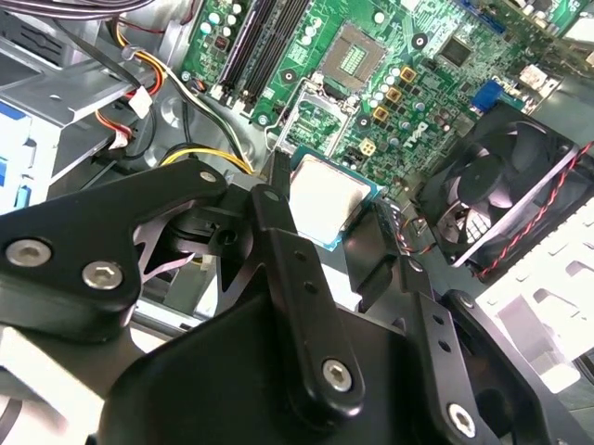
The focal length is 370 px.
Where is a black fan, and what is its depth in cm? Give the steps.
Pixel: (496, 181)
Edges: (439, 246), (542, 126)
Size in pixels = √((542 − 439)² + (246 − 126)²) = 158 px
True size ≈ 9.2 cm
Depth = focal length × true size ÷ size in pixels = 370 × 9.2 ÷ 158 = 21.5 cm
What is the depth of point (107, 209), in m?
0.08
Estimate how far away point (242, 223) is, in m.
0.11
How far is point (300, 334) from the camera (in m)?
0.07
